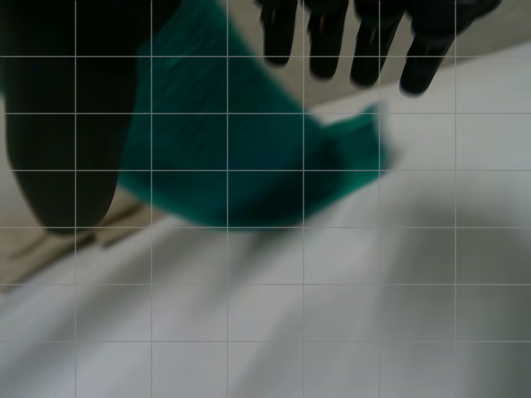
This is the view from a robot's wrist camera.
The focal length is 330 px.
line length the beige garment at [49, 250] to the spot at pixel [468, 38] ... 73.0 centimeters
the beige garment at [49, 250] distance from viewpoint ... 45.5 centimeters
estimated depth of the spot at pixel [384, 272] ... 18.0 centimeters
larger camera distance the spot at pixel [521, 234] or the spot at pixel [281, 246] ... The spot at pixel [281, 246]
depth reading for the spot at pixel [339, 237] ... 22.7 centimeters
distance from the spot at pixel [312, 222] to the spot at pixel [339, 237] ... 3.7 centimeters
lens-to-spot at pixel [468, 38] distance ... 53.8 centimeters
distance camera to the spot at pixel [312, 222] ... 26.1 centimeters
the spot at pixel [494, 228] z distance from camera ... 17.2 centimeters
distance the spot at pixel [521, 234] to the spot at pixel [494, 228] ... 1.3 centimeters
